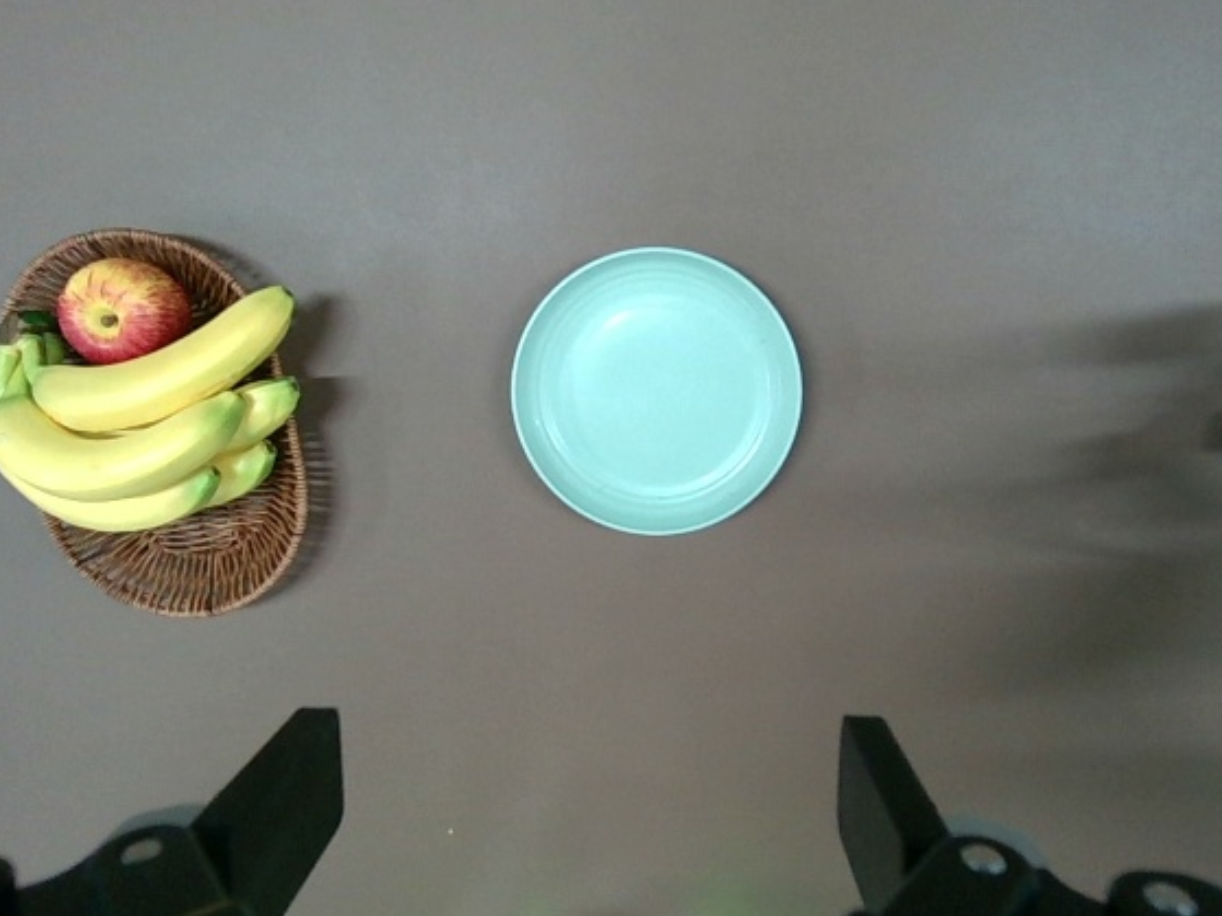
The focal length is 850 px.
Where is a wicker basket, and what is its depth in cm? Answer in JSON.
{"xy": [208, 565], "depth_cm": 63.3}
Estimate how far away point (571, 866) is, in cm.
68.3
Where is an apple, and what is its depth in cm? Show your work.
Position in the image: (121, 309)
Edge pixels: (108, 259), (137, 356)
Apparent span = sqrt((137 - 108)^2 + (356 - 259)^2) = 101 px
Real span ≈ 6.3 cm
Distance = focal length * real span / apparent span = 850 * 6.3 / 101 = 53.0 cm
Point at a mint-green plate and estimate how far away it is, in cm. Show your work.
Position in the image: (654, 368)
Edge pixels: (512, 391), (801, 391)
Apparent span = 801 - 512 = 289 px
Real span ≈ 19.8 cm
Distance = focal length * real span / apparent span = 850 * 19.8 / 289 = 58.2 cm
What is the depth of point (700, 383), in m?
0.596
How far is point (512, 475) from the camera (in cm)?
62.0
